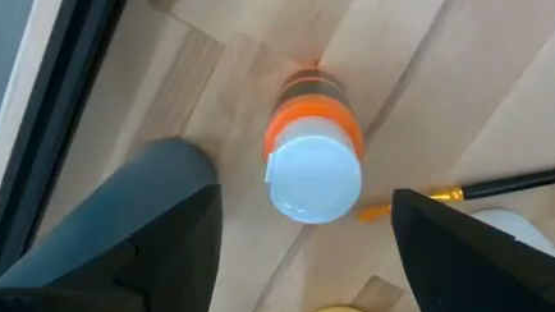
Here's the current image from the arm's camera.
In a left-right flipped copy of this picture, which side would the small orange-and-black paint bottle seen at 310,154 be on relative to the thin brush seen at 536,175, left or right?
right

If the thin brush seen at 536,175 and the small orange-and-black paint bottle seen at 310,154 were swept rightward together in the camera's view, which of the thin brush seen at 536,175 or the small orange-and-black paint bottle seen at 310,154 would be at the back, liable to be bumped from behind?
the small orange-and-black paint bottle

